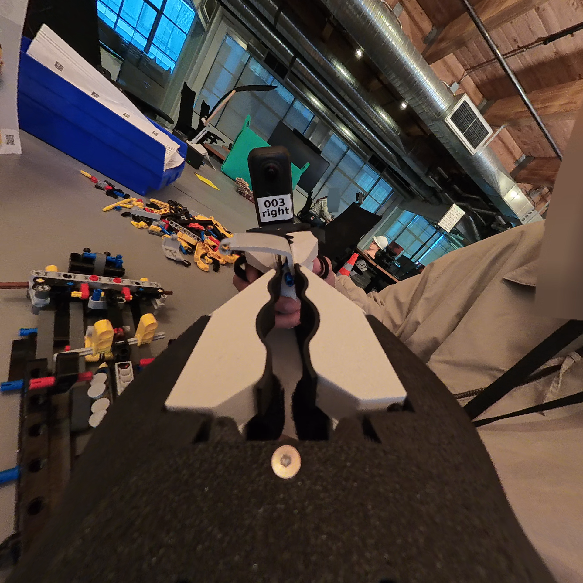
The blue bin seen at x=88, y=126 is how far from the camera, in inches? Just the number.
15.2
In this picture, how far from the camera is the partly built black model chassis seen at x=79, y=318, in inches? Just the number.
7.3
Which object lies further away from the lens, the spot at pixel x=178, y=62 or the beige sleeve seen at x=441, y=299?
spot at pixel x=178, y=62
